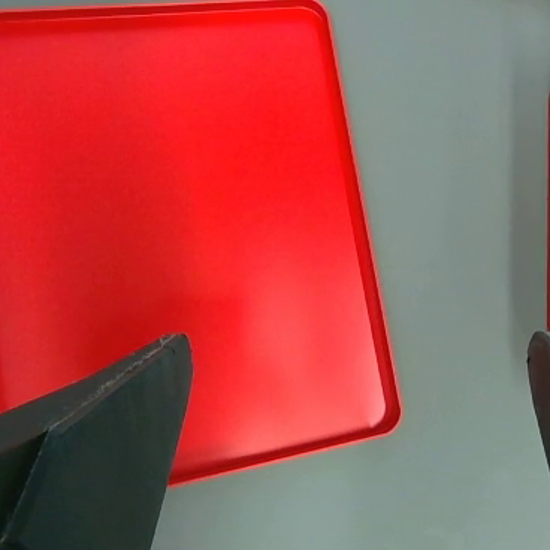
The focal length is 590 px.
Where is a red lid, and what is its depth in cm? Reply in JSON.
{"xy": [154, 212], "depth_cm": 30.4}
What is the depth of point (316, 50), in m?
0.334
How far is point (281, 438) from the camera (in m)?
0.309
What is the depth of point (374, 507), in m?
0.318
